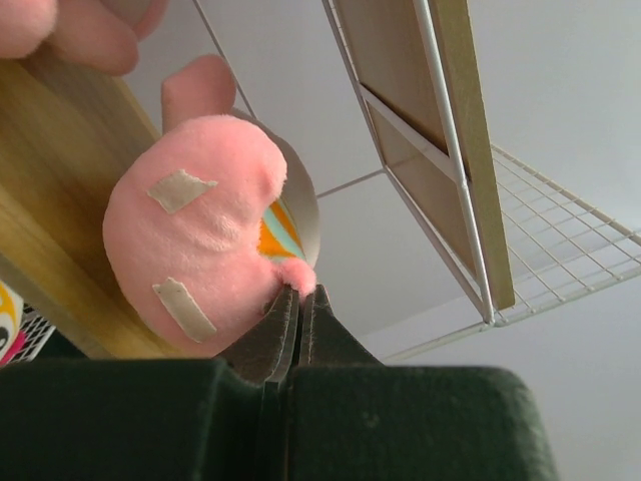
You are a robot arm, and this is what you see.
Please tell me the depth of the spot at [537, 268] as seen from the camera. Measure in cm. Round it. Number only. 83
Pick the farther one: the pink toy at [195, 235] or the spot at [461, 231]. spot at [461, 231]
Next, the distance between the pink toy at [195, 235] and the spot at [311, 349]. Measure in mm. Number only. 58
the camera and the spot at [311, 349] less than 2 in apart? no
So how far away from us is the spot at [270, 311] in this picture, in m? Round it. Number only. 0.11
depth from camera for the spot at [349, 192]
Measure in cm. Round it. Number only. 54
